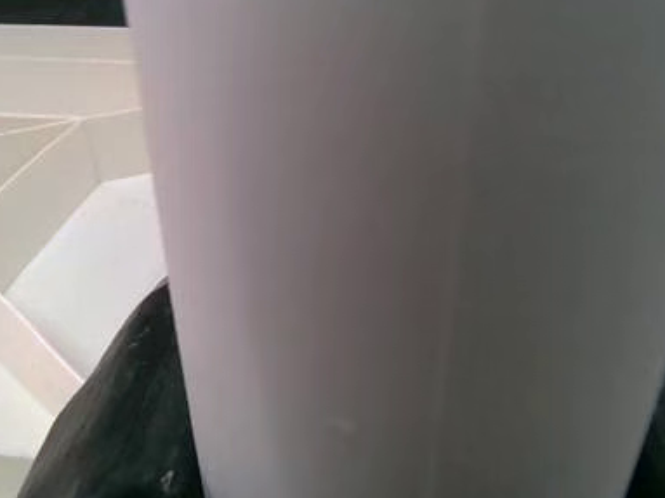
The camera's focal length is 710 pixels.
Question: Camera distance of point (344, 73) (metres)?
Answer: 0.047 metres

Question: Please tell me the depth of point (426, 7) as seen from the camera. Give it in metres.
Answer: 0.044 metres

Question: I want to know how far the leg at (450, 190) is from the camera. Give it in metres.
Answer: 0.050 metres

